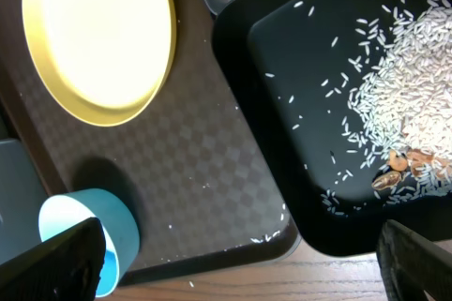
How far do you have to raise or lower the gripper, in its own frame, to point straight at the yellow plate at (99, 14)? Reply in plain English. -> In the gripper's frame, the vertical correction needed to align with the yellow plate at (99, 14) is 5.6 centimeters up.
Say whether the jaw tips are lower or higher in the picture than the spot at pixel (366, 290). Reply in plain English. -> In the picture, the jaw tips appear higher than the spot at pixel (366, 290).
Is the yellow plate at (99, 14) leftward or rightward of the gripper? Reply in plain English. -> Left!
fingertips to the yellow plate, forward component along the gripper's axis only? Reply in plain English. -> Around 24.0 centimeters to go.
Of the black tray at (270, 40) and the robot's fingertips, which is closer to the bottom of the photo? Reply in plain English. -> The robot's fingertips are nearer the bottom of the photo than the black tray at (270, 40).
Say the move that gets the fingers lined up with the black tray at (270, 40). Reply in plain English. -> Move 2.4 centimeters to the right and 4.0 centimeters up to align with the black tray at (270, 40).
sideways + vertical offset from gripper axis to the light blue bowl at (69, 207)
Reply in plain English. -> To center the light blue bowl at (69, 207) on the tool axis, the gripper moves 17.7 centimeters to the left and 13.0 centimeters down.
